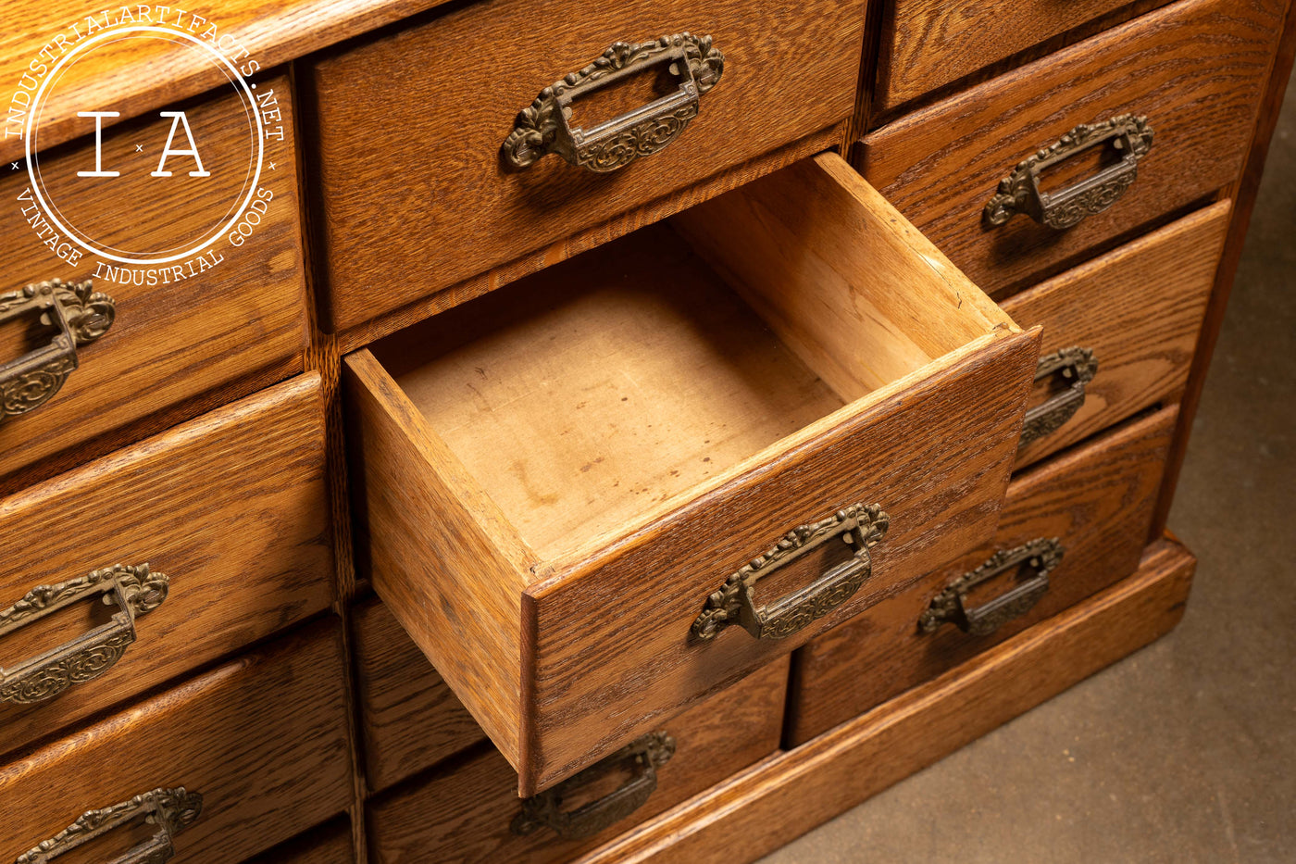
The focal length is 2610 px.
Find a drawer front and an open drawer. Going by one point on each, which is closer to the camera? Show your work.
Drawer front: pixel (1030, 513), depth ~ 124.1 cm
Open drawer: pixel (682, 459), depth ~ 102.6 cm
Depths: 102.6 < 124.1
Closer: open drawer
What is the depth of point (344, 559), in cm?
100.0
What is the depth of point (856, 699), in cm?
126.1
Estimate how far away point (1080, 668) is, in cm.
137.5
